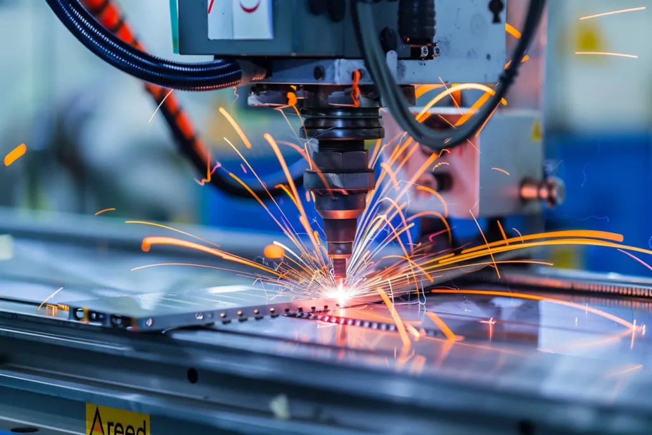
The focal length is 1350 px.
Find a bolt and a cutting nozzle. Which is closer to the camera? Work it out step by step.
Bolt: pixel (544, 191), depth ≈ 174.5 cm
Cutting nozzle: pixel (340, 169), depth ≈ 141.9 cm
Compare the depths: 141.9 < 174.5
Answer: cutting nozzle
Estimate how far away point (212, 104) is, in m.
2.346
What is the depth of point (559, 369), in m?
1.258
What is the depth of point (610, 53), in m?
1.780
